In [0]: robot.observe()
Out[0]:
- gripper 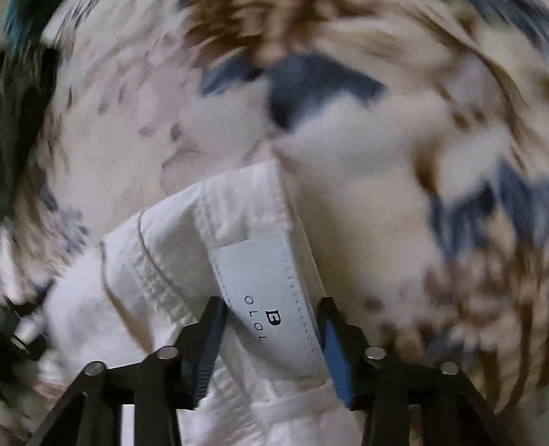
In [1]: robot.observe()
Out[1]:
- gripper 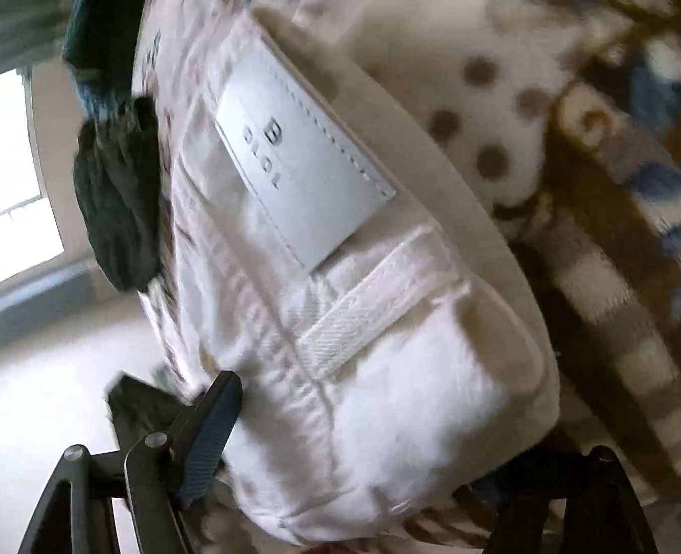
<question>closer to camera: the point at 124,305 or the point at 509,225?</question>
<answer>The point at 509,225</answer>
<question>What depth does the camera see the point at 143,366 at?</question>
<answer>195.2 centimeters</answer>
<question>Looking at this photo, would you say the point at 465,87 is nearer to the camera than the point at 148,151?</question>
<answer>Yes</answer>
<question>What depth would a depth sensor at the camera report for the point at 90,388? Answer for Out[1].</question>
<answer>167.1 centimeters</answer>
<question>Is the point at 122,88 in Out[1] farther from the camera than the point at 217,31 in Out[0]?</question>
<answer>Yes</answer>
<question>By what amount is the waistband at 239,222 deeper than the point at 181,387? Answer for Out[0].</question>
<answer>4.7 centimeters</answer>
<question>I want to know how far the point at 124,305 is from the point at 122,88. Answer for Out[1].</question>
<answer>218.6 centimeters</answer>
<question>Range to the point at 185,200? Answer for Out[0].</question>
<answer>11.6 centimeters</answer>
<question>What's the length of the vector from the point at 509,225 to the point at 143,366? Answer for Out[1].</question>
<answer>252.5 centimeters</answer>
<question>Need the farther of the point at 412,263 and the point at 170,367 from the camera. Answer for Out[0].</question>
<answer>The point at 412,263</answer>
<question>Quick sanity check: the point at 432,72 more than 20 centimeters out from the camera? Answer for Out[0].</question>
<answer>No</answer>
